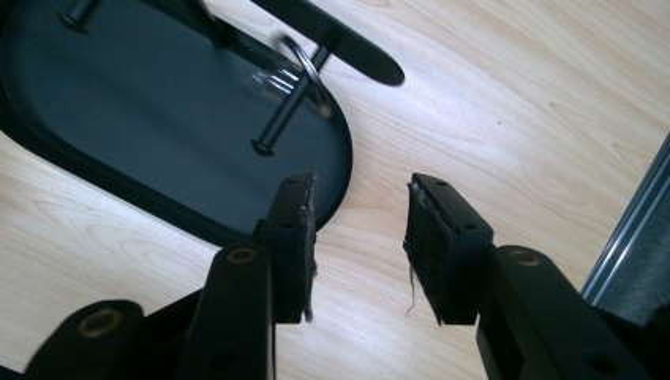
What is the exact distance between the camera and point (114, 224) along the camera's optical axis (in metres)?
0.288

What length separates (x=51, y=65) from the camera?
0.273 meters

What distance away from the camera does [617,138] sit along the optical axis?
0.325m

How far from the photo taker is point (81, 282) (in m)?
0.289

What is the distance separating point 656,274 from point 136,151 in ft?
4.505

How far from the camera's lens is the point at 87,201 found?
285 millimetres

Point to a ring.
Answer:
(297, 56)

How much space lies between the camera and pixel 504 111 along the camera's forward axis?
0.312m

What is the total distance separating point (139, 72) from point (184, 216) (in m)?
0.123

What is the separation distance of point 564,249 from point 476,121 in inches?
6.05

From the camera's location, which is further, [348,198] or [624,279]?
[624,279]

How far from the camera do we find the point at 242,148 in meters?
0.291

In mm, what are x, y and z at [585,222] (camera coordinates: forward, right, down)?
(330, 243, 32)

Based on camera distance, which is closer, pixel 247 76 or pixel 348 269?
pixel 247 76

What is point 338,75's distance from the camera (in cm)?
29.6

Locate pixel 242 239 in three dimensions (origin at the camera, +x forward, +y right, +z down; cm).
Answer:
(29.6, -7.9, 4.3)

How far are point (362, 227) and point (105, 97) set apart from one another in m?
0.241
